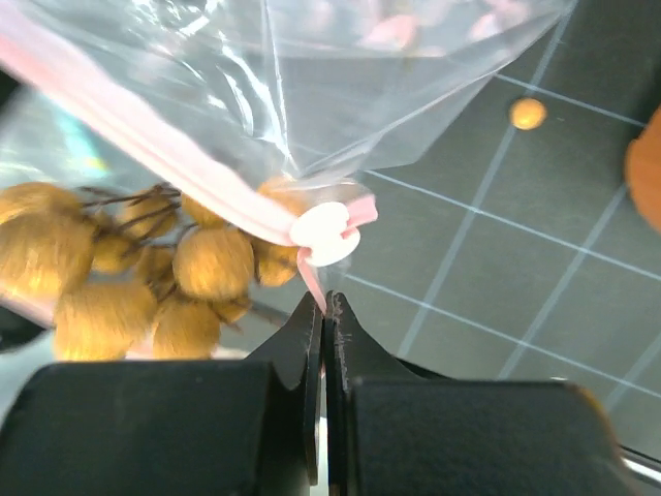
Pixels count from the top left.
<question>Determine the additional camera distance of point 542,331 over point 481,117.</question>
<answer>Around 58 mm</answer>
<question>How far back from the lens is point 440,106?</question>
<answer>Around 340 mm</answer>
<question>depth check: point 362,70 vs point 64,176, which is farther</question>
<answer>Point 64,176</answer>
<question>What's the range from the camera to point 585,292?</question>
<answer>Around 374 mm</answer>
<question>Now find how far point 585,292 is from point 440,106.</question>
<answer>Around 219 mm</answer>
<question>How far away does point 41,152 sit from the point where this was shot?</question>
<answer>Around 421 mm</answer>
